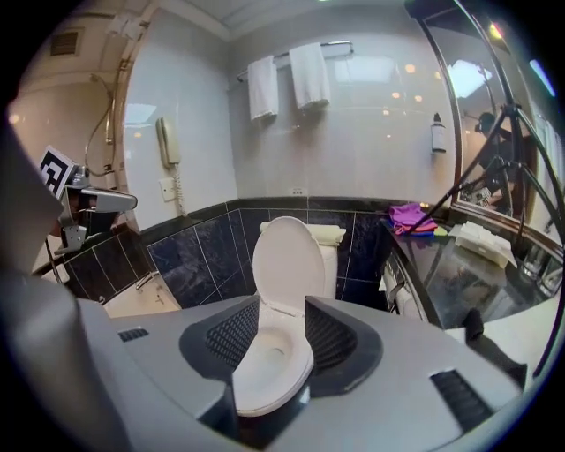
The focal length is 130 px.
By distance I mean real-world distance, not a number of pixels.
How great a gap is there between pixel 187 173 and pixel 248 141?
36.9 cm

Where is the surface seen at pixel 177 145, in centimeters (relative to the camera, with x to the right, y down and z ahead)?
(-41.4, -33.0, 38.2)

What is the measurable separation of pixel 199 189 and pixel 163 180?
0.18 m

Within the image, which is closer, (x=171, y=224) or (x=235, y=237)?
(x=171, y=224)

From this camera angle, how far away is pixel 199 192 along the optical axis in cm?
58.0

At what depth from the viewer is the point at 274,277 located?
23.76 inches

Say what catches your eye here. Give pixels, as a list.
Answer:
- seat ring (266, 389)

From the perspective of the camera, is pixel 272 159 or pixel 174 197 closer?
pixel 174 197

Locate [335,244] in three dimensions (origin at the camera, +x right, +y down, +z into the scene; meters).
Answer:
(0.231, 0.067, 0.577)

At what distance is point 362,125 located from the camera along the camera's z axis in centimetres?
42.2

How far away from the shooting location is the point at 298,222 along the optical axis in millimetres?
507

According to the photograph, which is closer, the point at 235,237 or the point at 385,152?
the point at 385,152

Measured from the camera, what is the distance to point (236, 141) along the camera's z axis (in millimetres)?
682

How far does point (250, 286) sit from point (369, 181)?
3.542 ft

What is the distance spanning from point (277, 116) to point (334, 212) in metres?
0.56

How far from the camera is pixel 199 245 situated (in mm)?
610

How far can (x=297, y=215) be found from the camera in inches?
27.63

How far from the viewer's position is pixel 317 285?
51.6 centimetres
